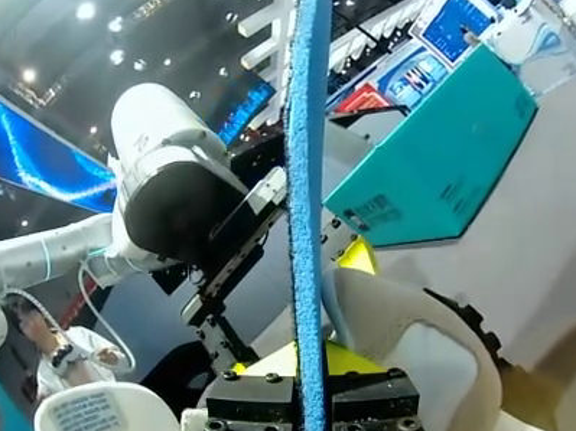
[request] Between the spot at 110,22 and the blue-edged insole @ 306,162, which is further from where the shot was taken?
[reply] the spot at 110,22
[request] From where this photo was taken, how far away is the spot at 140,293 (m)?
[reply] ~2.450 meters
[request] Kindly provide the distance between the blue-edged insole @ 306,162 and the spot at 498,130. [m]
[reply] ~0.398 meters
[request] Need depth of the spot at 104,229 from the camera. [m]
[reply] ~0.621 meters
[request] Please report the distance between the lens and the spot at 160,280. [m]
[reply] ~2.490 meters
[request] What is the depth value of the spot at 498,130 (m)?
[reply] ~0.335 meters
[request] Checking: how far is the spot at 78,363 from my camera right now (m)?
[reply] ~1.111 meters
